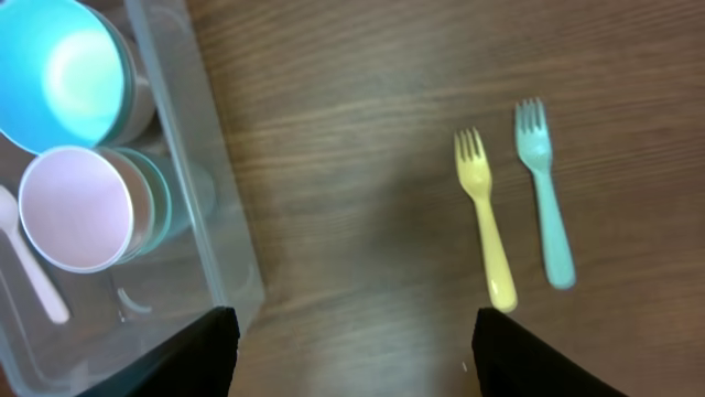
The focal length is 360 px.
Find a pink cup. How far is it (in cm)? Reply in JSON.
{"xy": [77, 211], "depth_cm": 21.7}
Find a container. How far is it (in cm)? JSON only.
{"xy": [133, 302], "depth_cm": 36.3}
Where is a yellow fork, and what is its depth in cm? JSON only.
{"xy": [470, 159], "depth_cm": 30.1}
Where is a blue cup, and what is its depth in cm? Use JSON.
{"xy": [64, 77], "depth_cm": 31.0}
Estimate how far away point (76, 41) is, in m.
0.303
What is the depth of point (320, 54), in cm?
30.6
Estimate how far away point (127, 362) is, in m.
0.374
